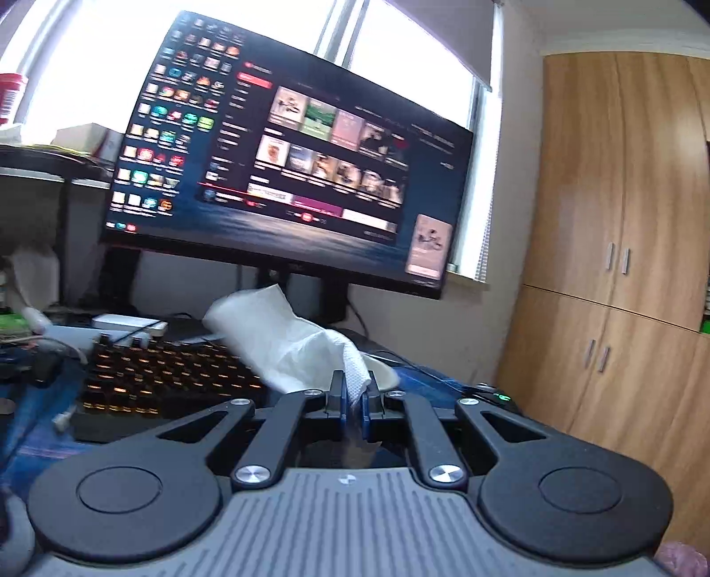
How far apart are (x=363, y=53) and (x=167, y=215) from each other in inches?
27.98

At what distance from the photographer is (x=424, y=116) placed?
531 millimetres

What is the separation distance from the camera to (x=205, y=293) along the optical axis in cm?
57.9

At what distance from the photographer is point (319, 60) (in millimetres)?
424

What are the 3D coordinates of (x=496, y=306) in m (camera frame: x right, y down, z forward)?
(0.579, 0.038, 1.228)

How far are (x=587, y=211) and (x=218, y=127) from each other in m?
1.341

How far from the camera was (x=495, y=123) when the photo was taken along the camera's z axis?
1.017 metres

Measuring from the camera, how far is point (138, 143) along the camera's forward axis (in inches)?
12.68

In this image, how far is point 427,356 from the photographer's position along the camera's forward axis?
103.2 cm

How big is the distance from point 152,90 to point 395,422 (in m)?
0.460

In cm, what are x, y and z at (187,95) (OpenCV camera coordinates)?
(-21.7, -26.7, 33.8)

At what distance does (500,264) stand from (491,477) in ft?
4.177

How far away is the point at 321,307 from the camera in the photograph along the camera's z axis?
2.340 ft

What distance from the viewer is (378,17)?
70.7 centimetres

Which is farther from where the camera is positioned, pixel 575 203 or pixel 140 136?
pixel 575 203

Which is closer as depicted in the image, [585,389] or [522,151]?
[585,389]

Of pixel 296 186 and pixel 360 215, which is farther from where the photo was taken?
pixel 360 215
